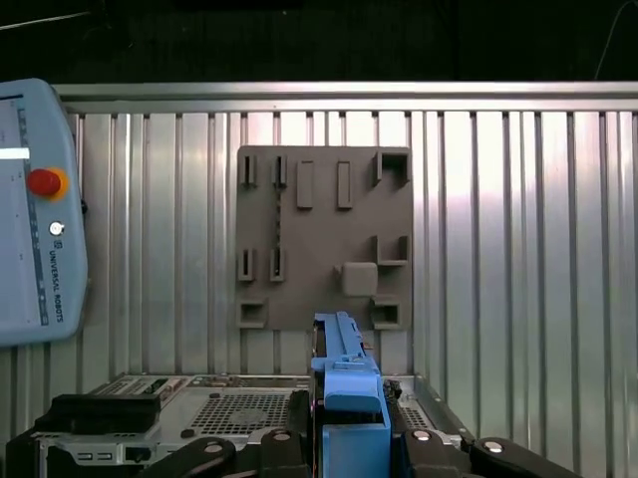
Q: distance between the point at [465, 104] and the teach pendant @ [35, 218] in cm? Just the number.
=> 51.3
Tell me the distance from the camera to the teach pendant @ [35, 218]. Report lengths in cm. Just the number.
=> 43.3
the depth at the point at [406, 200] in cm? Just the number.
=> 46.5
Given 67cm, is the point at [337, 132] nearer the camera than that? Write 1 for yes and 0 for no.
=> 1
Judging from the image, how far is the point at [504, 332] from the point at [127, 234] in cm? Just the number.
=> 46.7
